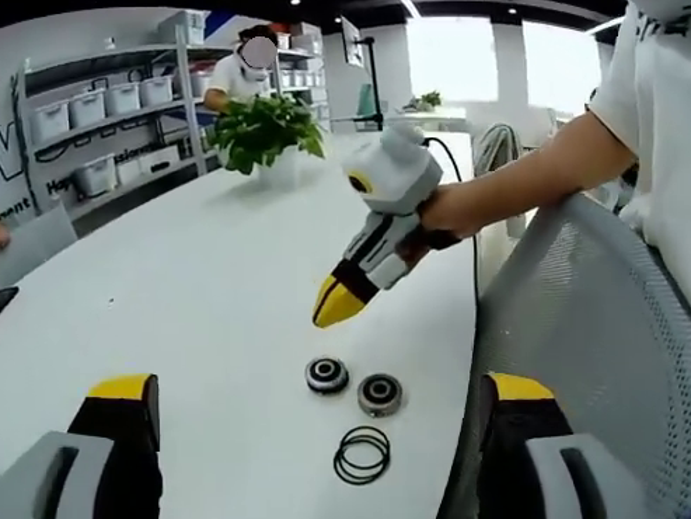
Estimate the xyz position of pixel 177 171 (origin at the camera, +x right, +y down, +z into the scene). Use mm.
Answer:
(-1678, -862, 2530)

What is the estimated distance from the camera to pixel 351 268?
0.287 metres

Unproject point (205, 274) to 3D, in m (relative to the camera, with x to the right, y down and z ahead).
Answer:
(-0.257, 0.029, 0.502)

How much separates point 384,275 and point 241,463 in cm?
21.9

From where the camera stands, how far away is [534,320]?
0.873ft

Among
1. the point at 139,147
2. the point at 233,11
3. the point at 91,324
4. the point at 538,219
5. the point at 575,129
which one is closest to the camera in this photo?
the point at 575,129

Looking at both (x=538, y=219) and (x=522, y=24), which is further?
(x=522, y=24)

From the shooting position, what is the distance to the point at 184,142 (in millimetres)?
2477

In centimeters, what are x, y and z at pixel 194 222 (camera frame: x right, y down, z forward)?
(-41.8, -9.9, 74.1)

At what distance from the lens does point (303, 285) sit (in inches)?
17.77

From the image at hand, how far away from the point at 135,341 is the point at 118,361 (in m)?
0.044

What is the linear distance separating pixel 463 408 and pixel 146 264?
2.145 ft

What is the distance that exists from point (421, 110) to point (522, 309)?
4.552 metres

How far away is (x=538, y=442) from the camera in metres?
0.058

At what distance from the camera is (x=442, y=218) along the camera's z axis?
10.29 inches

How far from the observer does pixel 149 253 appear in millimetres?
605

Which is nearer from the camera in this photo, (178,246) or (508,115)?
(178,246)

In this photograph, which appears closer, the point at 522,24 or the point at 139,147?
the point at 139,147

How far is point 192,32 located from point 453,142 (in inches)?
98.70

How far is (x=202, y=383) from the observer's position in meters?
0.295

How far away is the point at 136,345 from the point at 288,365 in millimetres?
243

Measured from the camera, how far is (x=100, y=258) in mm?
615

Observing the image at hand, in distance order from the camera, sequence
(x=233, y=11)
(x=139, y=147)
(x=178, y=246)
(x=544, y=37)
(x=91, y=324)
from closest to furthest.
(x=91, y=324) → (x=178, y=246) → (x=139, y=147) → (x=233, y=11) → (x=544, y=37)
